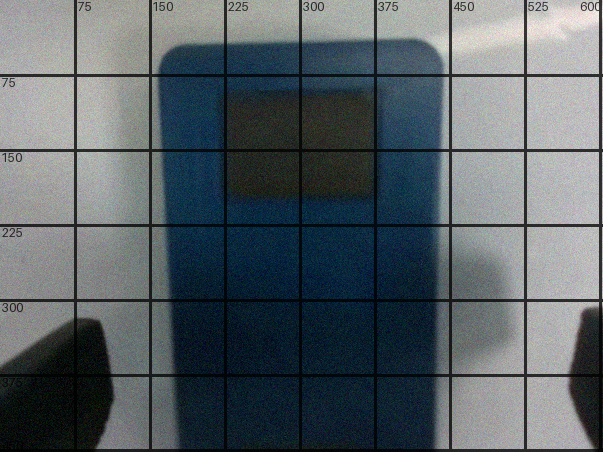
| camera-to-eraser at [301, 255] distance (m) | 0.142 |
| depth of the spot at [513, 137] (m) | 0.154 |
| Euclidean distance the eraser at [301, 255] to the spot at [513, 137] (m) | 0.065 |
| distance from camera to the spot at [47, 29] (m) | 0.153 |
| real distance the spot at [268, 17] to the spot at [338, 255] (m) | 0.066 |
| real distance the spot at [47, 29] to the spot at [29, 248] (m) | 0.059 |
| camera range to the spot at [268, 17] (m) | 0.151 |
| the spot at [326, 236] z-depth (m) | 0.141 |
